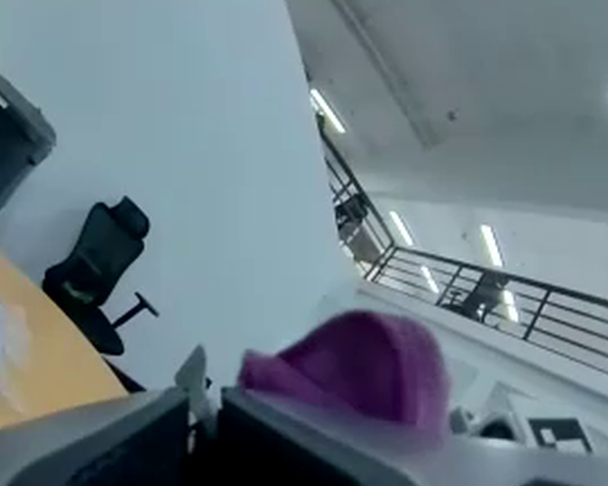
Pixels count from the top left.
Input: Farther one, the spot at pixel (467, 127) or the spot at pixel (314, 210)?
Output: The spot at pixel (467, 127).
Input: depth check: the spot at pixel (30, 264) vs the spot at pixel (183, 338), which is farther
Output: The spot at pixel (183, 338).
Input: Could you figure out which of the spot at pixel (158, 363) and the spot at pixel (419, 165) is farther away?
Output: The spot at pixel (419, 165).
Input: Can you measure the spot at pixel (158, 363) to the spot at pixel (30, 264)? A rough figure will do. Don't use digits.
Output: One hundred twenty-four centimetres.
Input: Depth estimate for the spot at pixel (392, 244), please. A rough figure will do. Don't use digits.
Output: Five hundred eighty-three centimetres.
